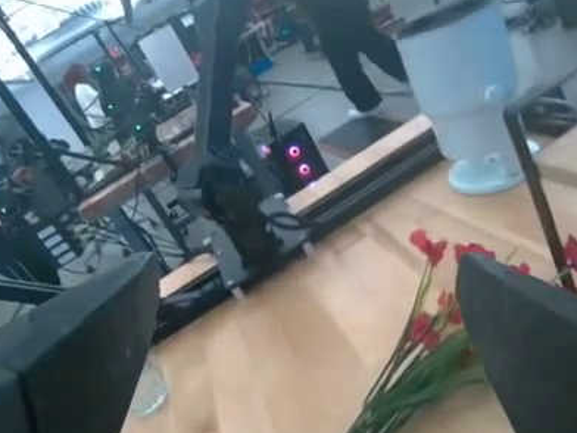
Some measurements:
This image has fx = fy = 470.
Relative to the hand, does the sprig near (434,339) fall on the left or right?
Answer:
right
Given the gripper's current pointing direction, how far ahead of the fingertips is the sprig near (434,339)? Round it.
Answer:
approximately 8 inches
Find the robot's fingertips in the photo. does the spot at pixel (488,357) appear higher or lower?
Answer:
lower
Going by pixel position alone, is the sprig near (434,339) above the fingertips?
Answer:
no
